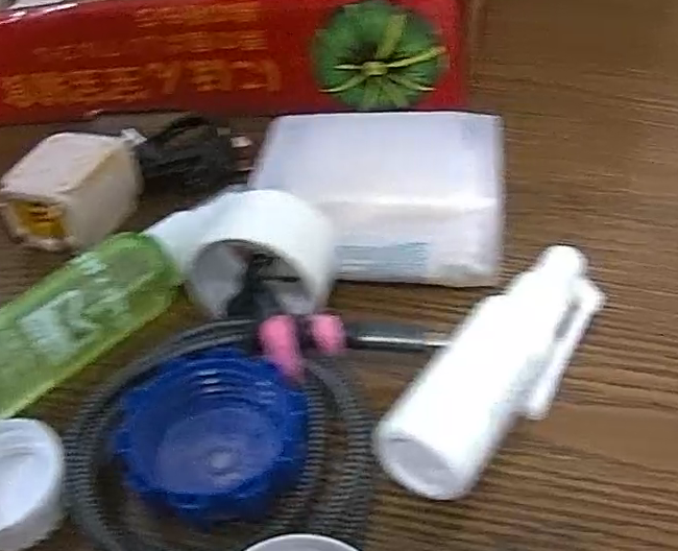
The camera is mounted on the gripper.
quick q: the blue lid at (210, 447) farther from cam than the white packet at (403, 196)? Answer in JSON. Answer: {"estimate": false}
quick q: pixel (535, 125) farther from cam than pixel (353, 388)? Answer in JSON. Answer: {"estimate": true}
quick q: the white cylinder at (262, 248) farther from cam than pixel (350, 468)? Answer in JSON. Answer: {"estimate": true}
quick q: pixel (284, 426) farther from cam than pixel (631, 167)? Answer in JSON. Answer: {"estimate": false}
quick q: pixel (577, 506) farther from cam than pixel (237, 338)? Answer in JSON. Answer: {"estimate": false}
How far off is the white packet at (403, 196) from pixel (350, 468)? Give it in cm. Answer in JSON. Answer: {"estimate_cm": 9.2}
